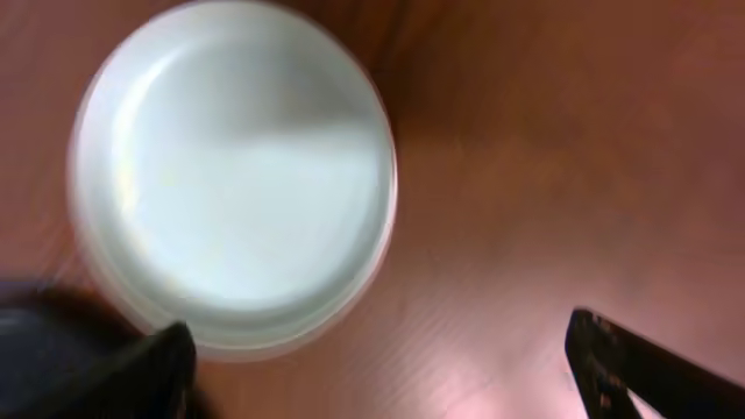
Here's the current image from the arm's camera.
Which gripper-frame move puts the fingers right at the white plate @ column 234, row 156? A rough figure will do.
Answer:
left by 8 centimetres, up by 0 centimetres, forward by 15 centimetres
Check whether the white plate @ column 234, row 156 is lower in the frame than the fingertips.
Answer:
no
